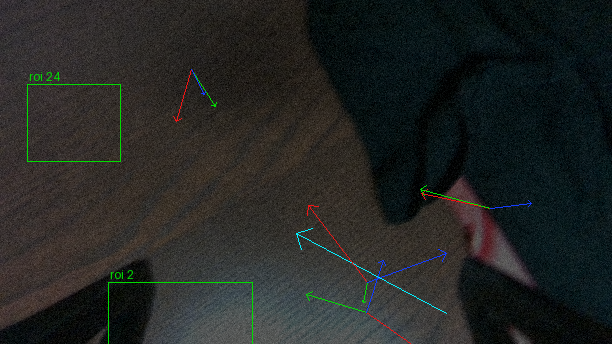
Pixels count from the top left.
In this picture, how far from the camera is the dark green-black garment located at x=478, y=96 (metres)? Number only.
0.237
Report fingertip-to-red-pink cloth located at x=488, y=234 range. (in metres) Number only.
0.217
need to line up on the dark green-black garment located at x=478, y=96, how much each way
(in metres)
0.134 to the right / 0.025 up
